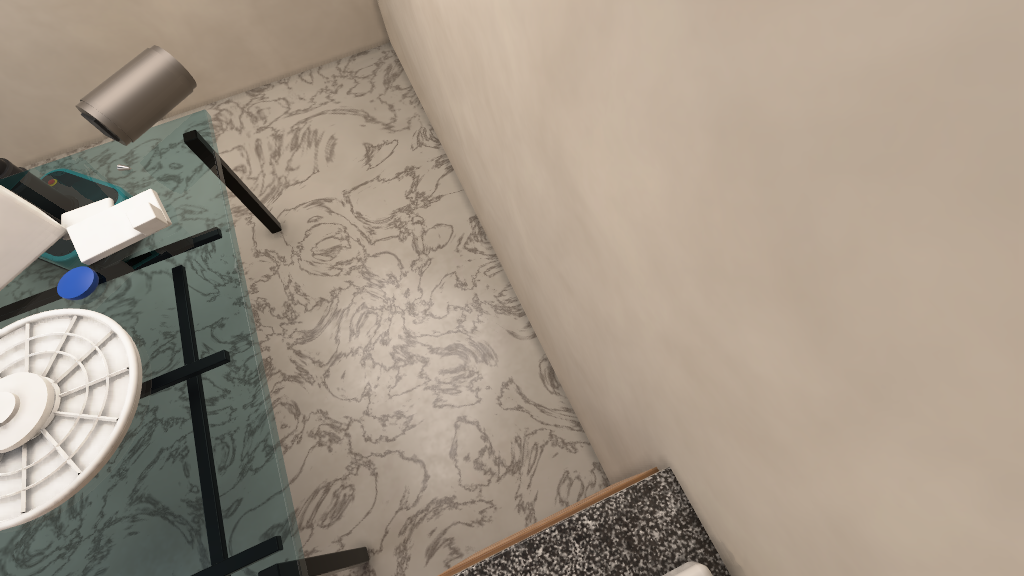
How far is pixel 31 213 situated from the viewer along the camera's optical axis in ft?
5.08

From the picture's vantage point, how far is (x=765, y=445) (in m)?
0.62

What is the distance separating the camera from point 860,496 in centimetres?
48.0

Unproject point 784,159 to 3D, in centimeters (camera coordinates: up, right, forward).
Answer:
(10.8, 23.0, 39.8)

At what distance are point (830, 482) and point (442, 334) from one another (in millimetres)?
1862

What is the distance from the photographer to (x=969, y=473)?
352 millimetres

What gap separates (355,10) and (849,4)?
3257 mm

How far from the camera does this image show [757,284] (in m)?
0.50

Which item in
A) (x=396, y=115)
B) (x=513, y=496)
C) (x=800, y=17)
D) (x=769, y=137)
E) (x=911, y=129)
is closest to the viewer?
(x=911, y=129)

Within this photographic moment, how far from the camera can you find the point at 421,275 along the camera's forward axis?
2395 mm

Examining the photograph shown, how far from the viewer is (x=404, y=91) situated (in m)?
2.97

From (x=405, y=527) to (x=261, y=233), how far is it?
170.3 centimetres

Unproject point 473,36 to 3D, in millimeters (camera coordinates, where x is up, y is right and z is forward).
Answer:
(619, -95, 1161)

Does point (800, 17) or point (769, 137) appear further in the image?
point (769, 137)

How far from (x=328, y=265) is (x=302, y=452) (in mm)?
925

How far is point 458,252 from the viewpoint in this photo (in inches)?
96.11

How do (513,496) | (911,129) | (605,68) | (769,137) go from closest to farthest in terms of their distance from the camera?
(911,129) < (769,137) < (605,68) < (513,496)

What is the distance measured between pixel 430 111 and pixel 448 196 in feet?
1.60

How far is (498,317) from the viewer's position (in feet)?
7.46

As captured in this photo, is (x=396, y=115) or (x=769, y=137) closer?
(x=769, y=137)

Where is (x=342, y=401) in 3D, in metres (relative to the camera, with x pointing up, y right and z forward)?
(-0.515, -0.769, 2.139)

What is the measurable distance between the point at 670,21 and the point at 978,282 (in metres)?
0.34

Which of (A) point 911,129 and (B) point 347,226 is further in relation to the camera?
(B) point 347,226
